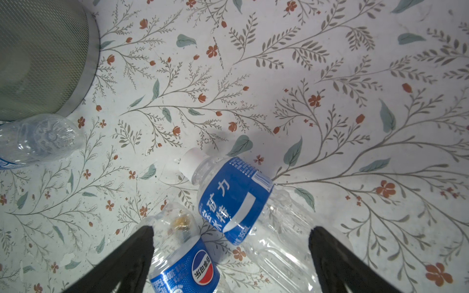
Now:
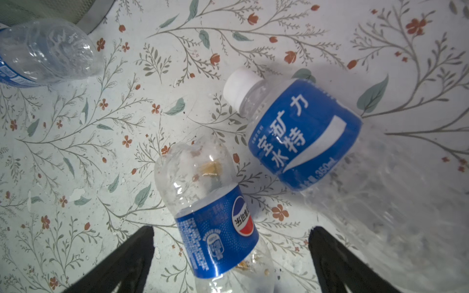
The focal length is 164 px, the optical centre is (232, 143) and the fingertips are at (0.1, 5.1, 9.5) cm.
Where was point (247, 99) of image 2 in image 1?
[197, 173]
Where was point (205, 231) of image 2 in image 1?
[171, 288]
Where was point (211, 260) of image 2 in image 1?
out of view
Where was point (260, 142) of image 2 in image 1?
[203, 214]
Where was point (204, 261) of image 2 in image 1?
out of view
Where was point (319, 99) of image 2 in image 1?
[238, 180]
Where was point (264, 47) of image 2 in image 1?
[213, 119]
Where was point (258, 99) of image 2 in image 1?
[203, 174]
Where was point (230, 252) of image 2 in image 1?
out of view
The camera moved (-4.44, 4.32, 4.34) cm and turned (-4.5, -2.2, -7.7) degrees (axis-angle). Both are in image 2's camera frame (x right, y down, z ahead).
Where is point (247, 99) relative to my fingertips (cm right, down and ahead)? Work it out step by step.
In image 1: (197, 173)
Lens distortion: small, but non-square pixels can throw off triangulation
Estimated depth: about 12.2 cm
Right of the camera: about 1.1 cm
Down from the camera: about -3.1 cm
Offset = (right, down, depth) - fingertips = (1.1, -3.1, 12.2) - (0.1, 5.1, 9.5) = (1.0, -8.2, 2.7) cm
Between the fingers? no
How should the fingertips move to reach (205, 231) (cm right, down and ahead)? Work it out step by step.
In image 1: (171, 288)
Lens distortion: small
Corrected for the turn = (171, 288) rotated by (4.5, 2.2, 7.7) degrees = (165, 257)
Disparity in x = 165 - 205 = -40 px
Pixels from centre = 165 - 232 = -67 px
Depth = (focal length * move right - pixels from centre * move ahead) / disparity = (164 * (-4.44) - (-67) * 4.34) / (-40) = (-728.16 - (-290.78)) / (-40) = -437.38 / (-40) = 10.9 cm
Right of the camera: about -1.8 cm
Down from the camera: about 5.5 cm
Offset = (right, down, depth) - fingertips = (-1.8, 5.5, 10.9) - (0.1, 5.1, 9.5) = (-1.9, 0.4, 1.4) cm
Between the fingers? maybe
